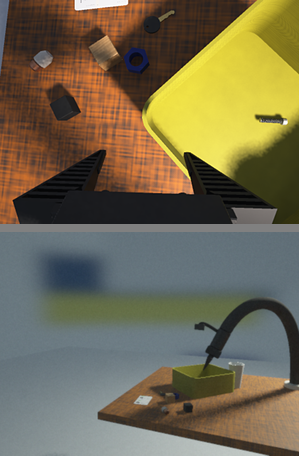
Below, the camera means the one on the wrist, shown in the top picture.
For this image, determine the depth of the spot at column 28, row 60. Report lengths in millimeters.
303 mm.
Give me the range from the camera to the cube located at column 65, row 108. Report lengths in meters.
Depth: 0.266 m.
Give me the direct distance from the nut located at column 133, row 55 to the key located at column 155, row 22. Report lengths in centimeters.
My estimate is 5.9 cm.
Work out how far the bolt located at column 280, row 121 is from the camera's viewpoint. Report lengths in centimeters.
That's 25.6 cm.
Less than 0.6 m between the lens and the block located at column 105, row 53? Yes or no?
Yes.
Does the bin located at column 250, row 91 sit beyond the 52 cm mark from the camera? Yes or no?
No.
